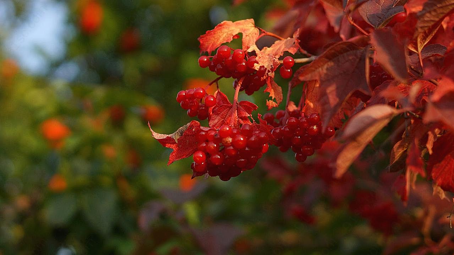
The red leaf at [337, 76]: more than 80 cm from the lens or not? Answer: nope
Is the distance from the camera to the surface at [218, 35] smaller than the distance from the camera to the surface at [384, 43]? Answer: nope
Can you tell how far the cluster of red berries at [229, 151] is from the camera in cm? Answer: 39.0 cm, roughly.
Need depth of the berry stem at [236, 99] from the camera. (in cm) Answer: Depth: 41.0 cm.
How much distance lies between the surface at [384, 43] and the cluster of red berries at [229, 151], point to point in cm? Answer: Somewhere around 11.5 cm.
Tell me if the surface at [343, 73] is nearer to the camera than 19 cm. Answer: nope
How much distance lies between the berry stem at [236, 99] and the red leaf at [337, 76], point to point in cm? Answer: It comes to 7.2 cm.
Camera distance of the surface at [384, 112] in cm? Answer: I'd say 33.7 cm.
